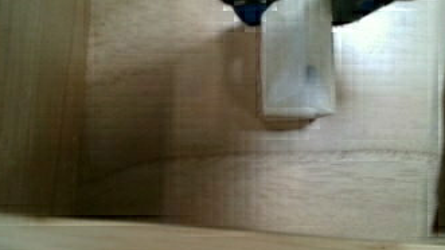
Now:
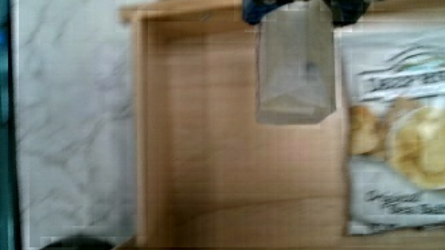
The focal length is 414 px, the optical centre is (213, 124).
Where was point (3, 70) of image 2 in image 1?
out of view
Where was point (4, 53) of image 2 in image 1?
out of view
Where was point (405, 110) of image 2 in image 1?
out of view
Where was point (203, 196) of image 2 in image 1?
[144, 127]
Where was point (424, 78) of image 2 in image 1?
out of view
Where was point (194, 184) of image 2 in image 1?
[128, 99]
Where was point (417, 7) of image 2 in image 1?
out of view
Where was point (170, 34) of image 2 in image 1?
out of view
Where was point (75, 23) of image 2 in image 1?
out of view
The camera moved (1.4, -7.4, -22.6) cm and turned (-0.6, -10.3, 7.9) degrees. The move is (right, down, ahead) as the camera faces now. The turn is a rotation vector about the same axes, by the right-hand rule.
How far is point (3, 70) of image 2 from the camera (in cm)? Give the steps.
Same point in image 1: out of view, so can't triangulate
Depth by eye ≈ 52.2 cm
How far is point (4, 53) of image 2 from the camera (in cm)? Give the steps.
Same point in image 1: out of view, so can't triangulate
Depth by eye ≈ 52.2 cm
